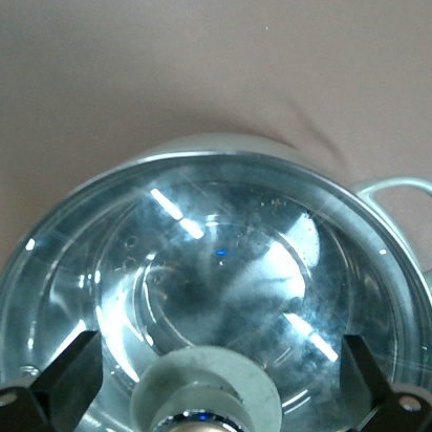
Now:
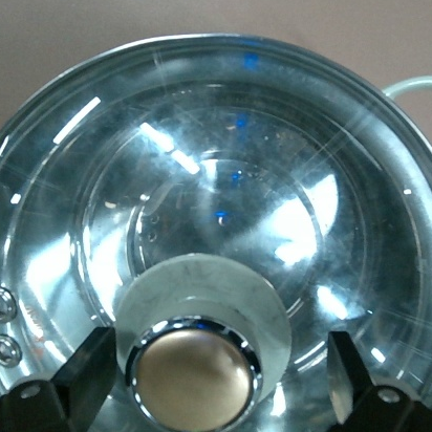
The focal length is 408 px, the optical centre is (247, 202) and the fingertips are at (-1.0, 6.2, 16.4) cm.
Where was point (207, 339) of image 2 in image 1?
[209, 429]
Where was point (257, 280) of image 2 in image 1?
[252, 368]
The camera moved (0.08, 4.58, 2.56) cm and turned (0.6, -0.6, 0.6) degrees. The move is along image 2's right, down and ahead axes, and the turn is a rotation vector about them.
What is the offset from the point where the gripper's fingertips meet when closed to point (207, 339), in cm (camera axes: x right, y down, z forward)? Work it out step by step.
Same point in image 1: (209, 429)
Lens distortion: small
With the camera's turn undone = (209, 429) rotated by (-0.6, 0.6, -0.6) degrees = (216, 435)
Shift in y = 435 - 339 = 96 px
Pixels from centre = 435 - 202 = 233 px
Depth = (focal length * move down - pixels from centre * move ahead) / shift = (408 * 4.58 - 233 * 2.56) / 96 = (1868.64 - 596.48) / 96 = 1272.16 / 96 = 13.3 cm
Right of the camera = (x - centre x) * depth / focal length = (207 - 247) * 13.3 / 408 = -1.3 cm
Down from the camera = (y - centre y) * depth / focal length = (339 - 202) * 13.3 / 408 = 4.5 cm
From the fingertips = (right, down, depth) - fingertips = (-1.3, 4.5, 13.3) - (-1.0, 6.2, 16.4) = (-0.3, -1.7, -3.1) cm
Is that point where the fingertips would close? no
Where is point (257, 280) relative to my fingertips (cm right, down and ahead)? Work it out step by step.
Same point in image 1: (252, 368)
Lens distortion: small
With the camera's turn undone = (252, 368) rotated by (-0.6, 0.6, -0.6) degrees = (258, 373)
Shift in y = 373 - 280 = 93 px
Pixels from centre = 373 - 202 = 171 px
Depth = (focal length * move down - pixels from centre * move ahead) / shift = (408 * 4.58 - 171 * 2.56) / 93 = (1868.64 - 437.76) / 93 = 1430.88 / 93 = 15.4 cm
Right of the camera = (x - centre x) * depth / focal length = (257 - 247) * 15.4 / 408 = 0.4 cm
Down from the camera = (y - centre y) * depth / focal length = (280 - 202) * 15.4 / 408 = 2.9 cm
From the fingertips = (right, down, depth) - fingertips = (0.4, 2.9, 15.4) - (-1.0, 6.2, 16.4) = (1.4, -3.3, -1.0) cm
Is that point where the fingertips would close? no
